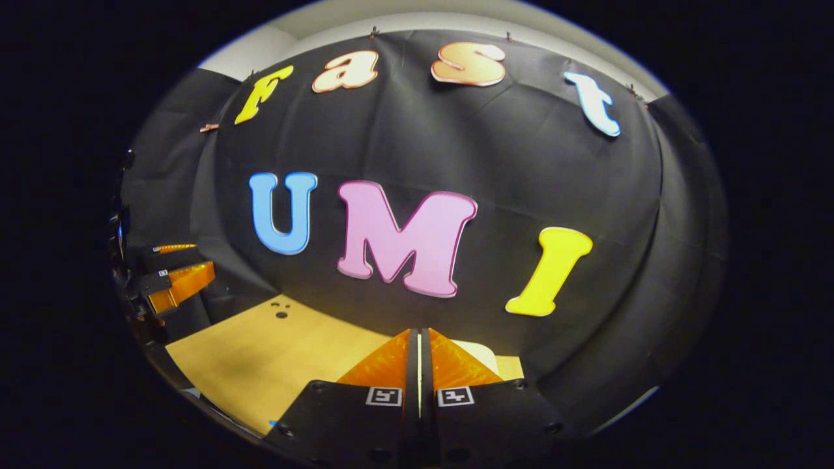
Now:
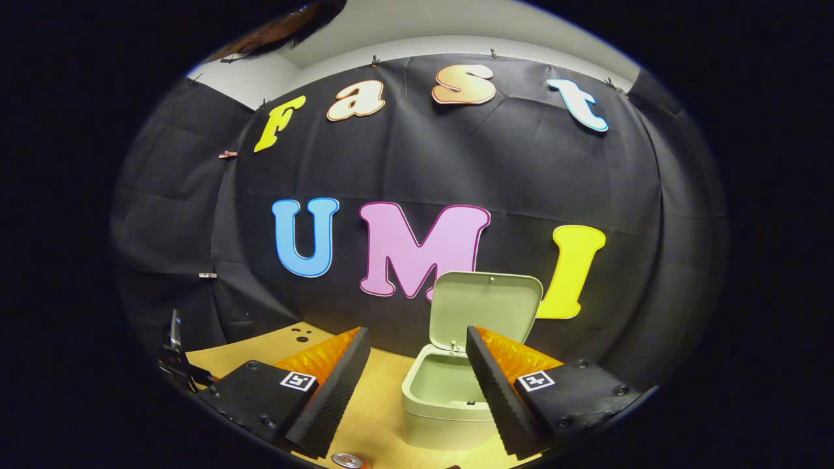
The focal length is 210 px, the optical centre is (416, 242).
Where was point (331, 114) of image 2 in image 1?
[317, 85]
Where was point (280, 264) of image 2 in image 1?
[258, 239]
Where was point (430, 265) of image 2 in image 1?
[409, 251]
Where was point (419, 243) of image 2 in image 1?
[400, 229]
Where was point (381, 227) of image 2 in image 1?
[360, 208]
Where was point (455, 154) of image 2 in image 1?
[448, 137]
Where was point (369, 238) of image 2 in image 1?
[347, 218]
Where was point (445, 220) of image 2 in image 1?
[428, 207]
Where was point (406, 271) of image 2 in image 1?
[385, 255]
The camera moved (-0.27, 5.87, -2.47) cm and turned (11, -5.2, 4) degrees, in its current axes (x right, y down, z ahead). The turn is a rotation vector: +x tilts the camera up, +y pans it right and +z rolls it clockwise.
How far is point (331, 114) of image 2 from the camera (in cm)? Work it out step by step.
In image 1: (317, 85)
Lens distortion: too large to triangulate
Estimated depth ≈ 56.2 cm
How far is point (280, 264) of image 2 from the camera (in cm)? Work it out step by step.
In image 1: (258, 239)
Lens distortion: too large to triangulate
Estimated depth ≈ 68.5 cm
